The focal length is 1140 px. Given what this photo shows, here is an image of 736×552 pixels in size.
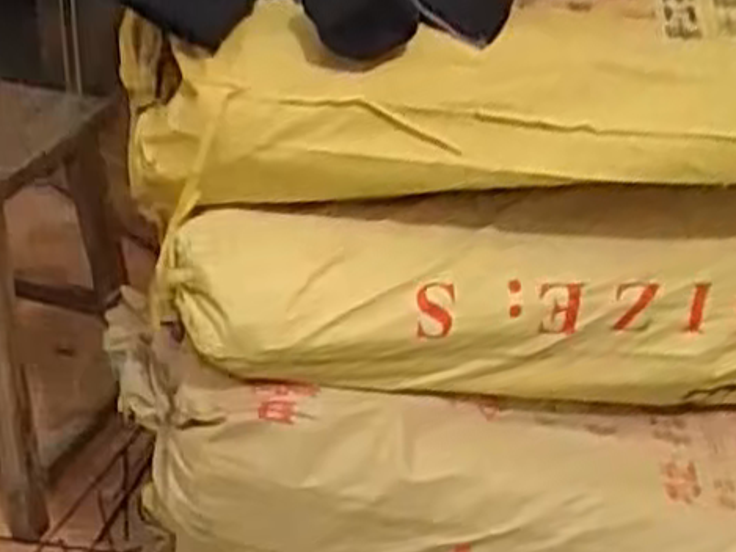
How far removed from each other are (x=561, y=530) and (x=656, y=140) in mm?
349

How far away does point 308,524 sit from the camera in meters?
1.028

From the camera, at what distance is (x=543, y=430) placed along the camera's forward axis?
3.533 ft

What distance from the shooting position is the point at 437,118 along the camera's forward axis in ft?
3.100

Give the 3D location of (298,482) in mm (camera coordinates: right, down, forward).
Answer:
(-61, 184, 1005)

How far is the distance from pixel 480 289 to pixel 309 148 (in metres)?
0.189

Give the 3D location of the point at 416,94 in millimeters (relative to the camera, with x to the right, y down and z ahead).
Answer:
(37, -142, 939)

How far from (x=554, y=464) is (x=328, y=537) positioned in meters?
0.217

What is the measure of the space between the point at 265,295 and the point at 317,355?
0.068 meters

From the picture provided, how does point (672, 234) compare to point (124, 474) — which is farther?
point (124, 474)

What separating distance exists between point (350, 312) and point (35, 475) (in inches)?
33.96

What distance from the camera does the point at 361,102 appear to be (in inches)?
36.85

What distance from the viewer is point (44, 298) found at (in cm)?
192.1

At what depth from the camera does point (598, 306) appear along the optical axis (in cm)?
102.1

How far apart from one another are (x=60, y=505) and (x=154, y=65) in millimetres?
834

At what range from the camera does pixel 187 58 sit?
0.963 m

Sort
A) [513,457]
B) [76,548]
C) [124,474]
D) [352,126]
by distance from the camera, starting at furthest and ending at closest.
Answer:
[124,474]
[76,548]
[513,457]
[352,126]

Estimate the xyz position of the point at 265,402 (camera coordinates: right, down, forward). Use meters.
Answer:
(-0.091, 0.113, 1.010)

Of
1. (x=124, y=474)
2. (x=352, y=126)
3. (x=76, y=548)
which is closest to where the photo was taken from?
(x=352, y=126)

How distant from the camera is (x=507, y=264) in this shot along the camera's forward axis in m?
0.998

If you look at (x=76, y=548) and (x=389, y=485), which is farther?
(x=76, y=548)

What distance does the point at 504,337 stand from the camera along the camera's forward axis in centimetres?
100.7

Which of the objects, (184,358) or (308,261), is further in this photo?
(184,358)
